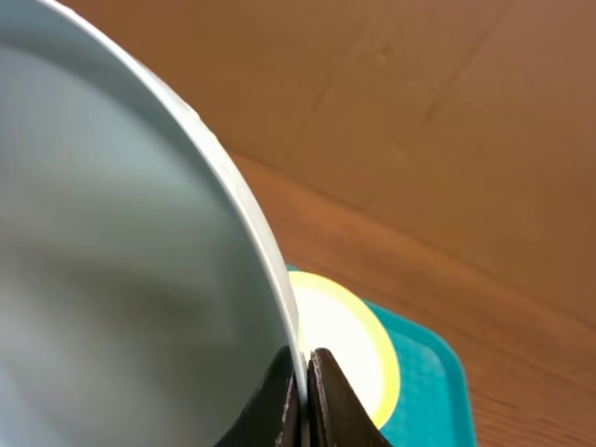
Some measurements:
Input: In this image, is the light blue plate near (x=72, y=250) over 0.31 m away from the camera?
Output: No.
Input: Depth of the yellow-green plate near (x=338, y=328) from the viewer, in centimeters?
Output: About 45.4 cm.
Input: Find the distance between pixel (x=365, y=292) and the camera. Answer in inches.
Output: About 20.8 in.
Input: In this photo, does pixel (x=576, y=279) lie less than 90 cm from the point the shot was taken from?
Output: Yes.
